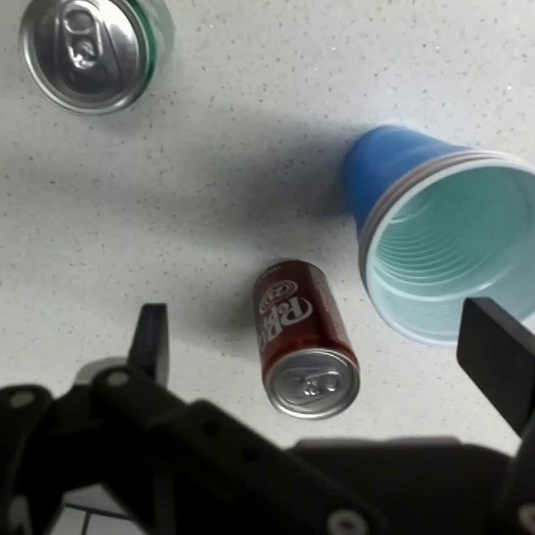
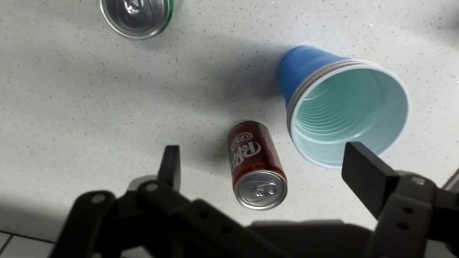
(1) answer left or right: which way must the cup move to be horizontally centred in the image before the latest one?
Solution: left
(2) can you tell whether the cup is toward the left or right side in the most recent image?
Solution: right
